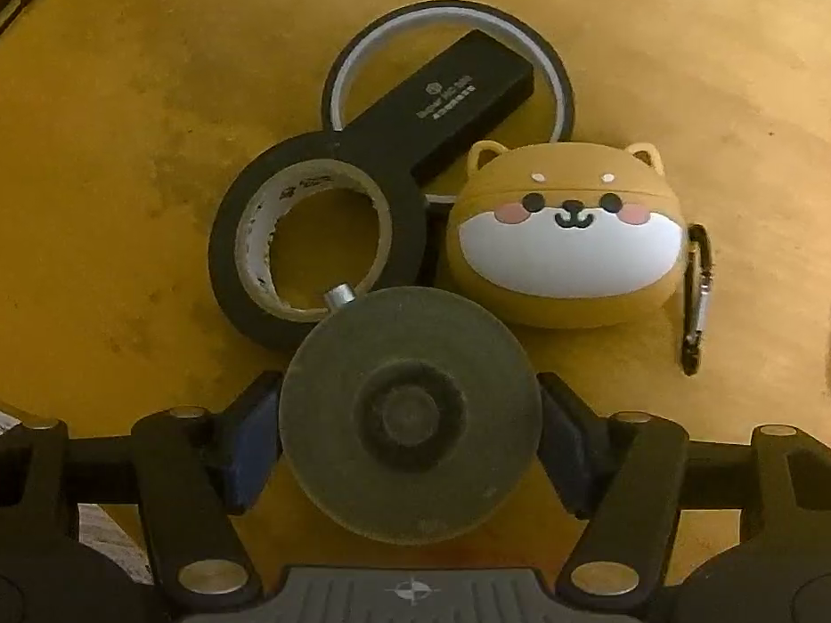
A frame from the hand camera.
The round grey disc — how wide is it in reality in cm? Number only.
5.3
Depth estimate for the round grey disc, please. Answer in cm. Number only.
13.3
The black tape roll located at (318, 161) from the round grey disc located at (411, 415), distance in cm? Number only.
10.1
